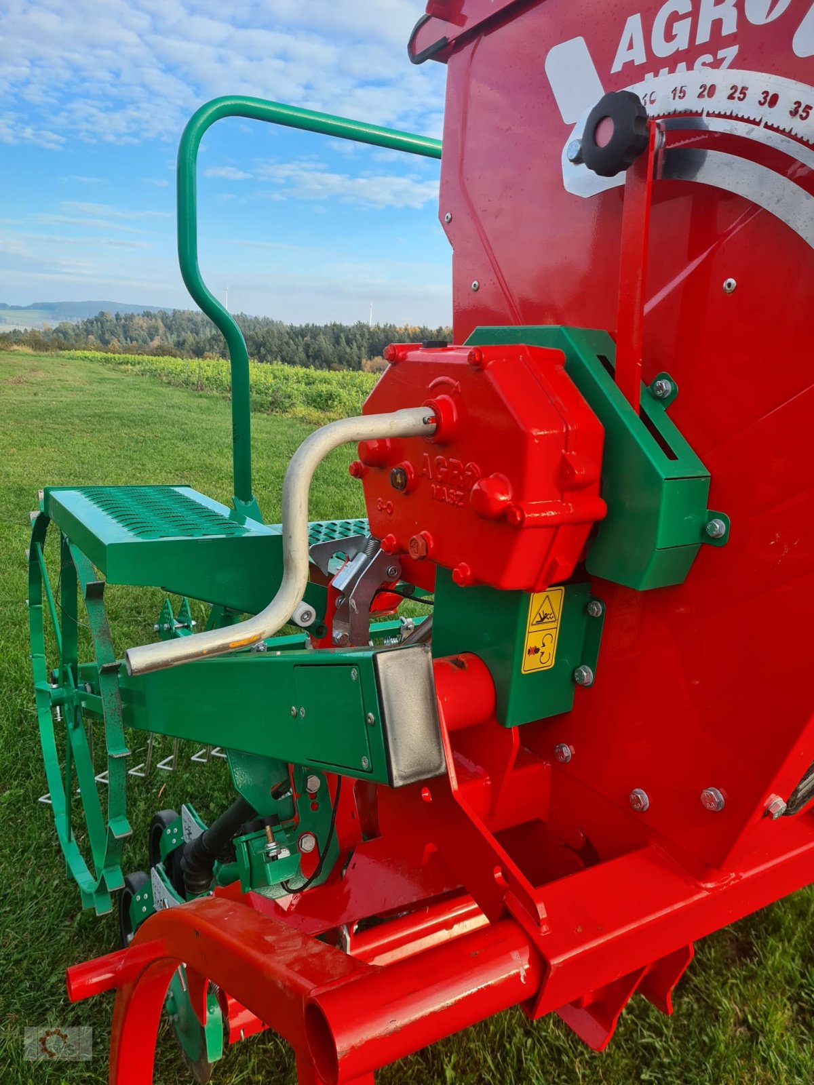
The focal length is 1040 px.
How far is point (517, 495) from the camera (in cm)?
118.9
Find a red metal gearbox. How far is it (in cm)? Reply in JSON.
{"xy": [486, 464], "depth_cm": 122.4}
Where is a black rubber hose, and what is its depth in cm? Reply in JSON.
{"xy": [211, 846], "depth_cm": 182.3}
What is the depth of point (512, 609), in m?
1.316
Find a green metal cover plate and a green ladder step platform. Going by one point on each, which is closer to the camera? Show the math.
Green metal cover plate: at (508, 645), depth ≈ 133.0 cm
Green ladder step platform: at (179, 542), depth ≈ 164.2 cm
Comparison: 133.0 < 164.2
Closer: green metal cover plate
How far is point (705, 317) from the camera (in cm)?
119.5
